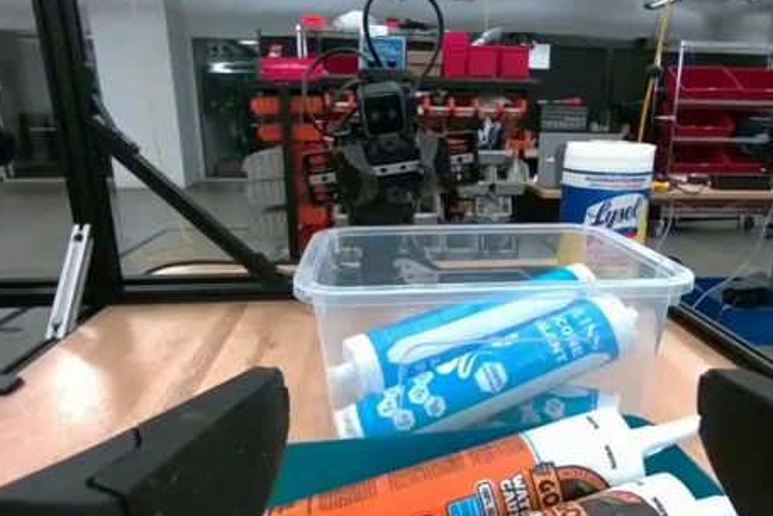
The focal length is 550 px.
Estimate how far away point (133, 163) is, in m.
0.664
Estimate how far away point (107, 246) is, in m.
0.693
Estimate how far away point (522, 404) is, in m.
0.376
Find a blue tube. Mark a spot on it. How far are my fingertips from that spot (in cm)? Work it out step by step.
Where the fingertips would meet: at (495, 381), depth ~ 10.9 cm
Blue tube: at (578, 336), depth ~ 36.1 cm
Forward = object depth - fingertip depth = 36.1 - 10.9 = 25.2 cm
Right of the fingertips ~ 7.9 cm
Down from the fingertips ~ 1.4 cm
Total distance = sqrt(forward**2 + right**2 + down**2) = sqrt(25.2**2 + 7.9**2 + 1.4**2) = 26.4 cm
